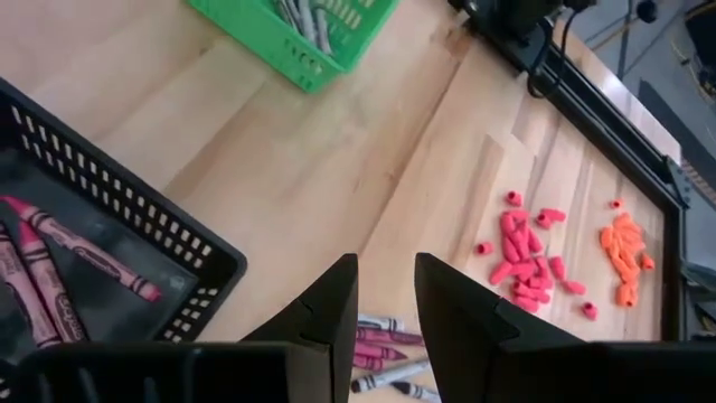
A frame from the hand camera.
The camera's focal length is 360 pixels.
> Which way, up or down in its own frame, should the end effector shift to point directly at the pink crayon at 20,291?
Down
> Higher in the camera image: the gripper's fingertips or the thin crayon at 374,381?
The gripper's fingertips
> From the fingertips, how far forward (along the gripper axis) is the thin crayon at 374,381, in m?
About 0.095 metres
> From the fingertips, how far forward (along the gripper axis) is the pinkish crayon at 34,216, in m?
About 0.079 metres
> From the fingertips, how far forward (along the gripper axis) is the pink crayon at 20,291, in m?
About 0.055 metres
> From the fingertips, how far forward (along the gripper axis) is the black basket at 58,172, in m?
About 0.097 metres
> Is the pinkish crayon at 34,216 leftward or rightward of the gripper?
Left
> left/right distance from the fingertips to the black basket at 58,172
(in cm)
17.6 centimetres left
